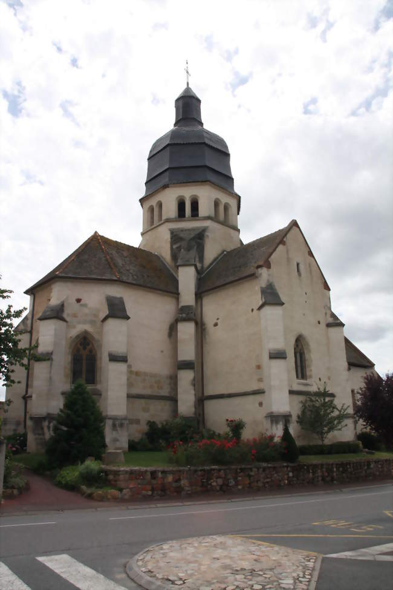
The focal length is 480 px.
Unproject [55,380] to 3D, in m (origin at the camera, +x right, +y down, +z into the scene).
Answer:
(-6.39, 3.89, 21.64)

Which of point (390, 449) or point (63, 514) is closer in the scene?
point (63, 514)

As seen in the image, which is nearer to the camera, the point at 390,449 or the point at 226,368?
the point at 226,368

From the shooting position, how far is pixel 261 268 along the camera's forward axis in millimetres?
23938

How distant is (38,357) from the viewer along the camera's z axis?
1898cm

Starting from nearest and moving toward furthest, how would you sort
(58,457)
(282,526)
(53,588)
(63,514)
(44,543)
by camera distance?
(53,588)
(44,543)
(282,526)
(63,514)
(58,457)

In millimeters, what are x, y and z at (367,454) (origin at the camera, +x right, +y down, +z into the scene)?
(8612, 8017, 24094)

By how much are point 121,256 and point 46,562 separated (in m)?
22.1

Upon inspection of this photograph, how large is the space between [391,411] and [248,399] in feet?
32.8

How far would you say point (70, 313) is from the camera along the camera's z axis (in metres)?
23.3

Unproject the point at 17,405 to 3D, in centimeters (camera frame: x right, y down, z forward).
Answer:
(-904, 555, 2411)

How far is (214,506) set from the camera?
46.7ft

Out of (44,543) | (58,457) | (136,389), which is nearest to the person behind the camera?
(44,543)

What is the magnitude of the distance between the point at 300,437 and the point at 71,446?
1112cm

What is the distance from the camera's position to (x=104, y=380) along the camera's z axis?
877 inches

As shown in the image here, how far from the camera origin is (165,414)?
24547 millimetres

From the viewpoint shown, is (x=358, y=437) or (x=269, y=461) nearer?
(x=269, y=461)

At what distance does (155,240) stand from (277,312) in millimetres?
12052

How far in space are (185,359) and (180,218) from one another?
10.6m

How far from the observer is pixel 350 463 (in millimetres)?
21641

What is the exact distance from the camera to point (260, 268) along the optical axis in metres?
24.0

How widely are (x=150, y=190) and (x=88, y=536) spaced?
27.4 m

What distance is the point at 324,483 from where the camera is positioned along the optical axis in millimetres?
20234
